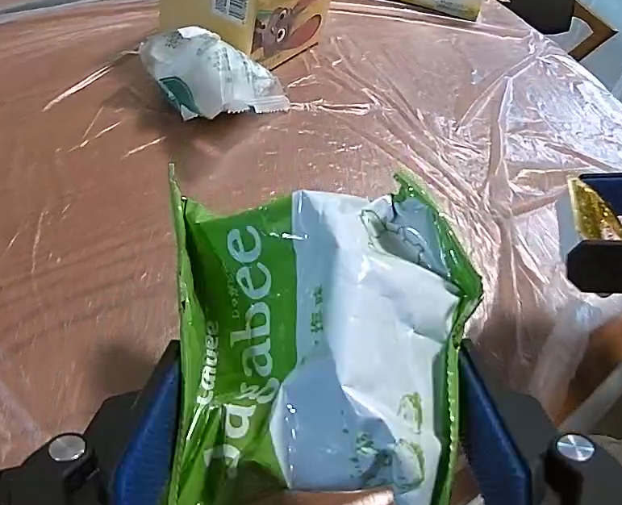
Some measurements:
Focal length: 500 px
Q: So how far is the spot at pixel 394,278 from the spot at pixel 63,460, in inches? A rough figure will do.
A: 3
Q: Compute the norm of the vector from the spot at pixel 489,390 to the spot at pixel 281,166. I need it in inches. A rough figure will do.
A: 7
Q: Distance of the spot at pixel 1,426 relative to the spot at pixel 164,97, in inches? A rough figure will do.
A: 7
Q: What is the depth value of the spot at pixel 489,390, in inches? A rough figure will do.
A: 4
